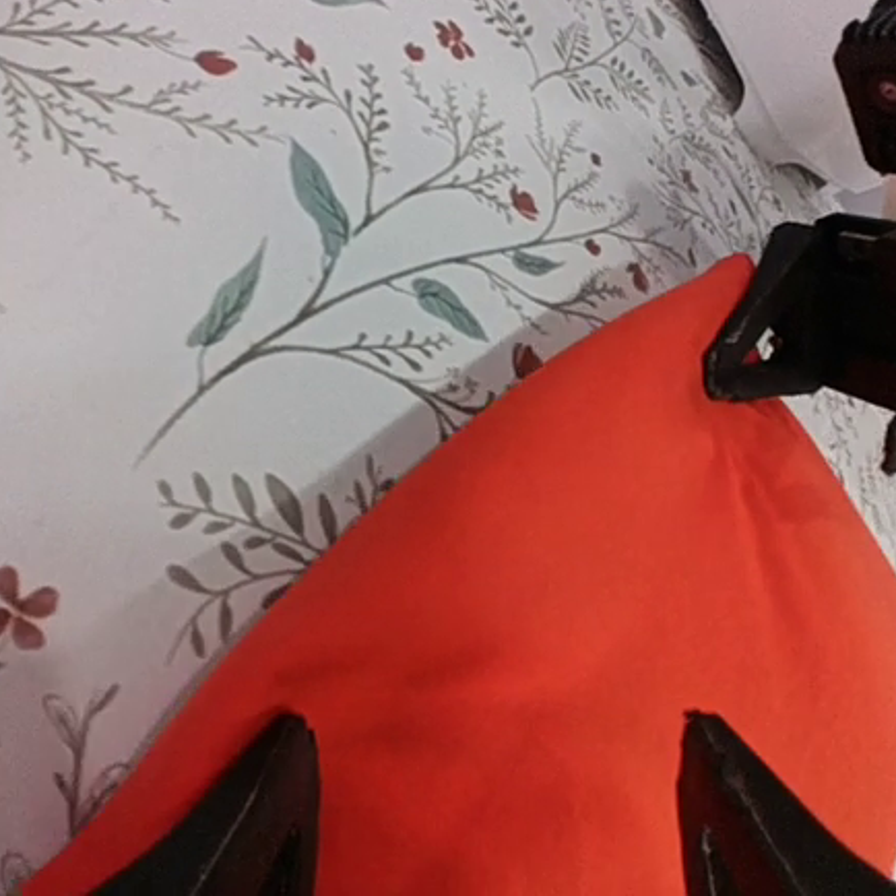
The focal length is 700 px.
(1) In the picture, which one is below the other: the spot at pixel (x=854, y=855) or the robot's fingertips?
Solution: the spot at pixel (x=854, y=855)
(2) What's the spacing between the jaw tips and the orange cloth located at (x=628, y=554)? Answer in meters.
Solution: 0.076
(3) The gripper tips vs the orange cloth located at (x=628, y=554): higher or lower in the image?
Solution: lower
